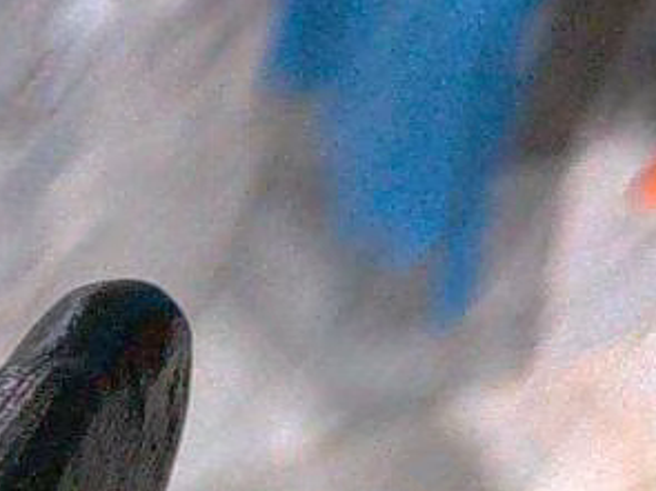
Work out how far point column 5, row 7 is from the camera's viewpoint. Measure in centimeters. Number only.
98.7
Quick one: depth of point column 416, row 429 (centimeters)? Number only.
79.7
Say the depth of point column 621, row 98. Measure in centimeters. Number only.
96.7
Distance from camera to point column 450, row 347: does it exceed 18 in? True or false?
true
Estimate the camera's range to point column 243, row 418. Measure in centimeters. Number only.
79.7
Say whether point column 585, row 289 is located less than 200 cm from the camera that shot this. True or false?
true
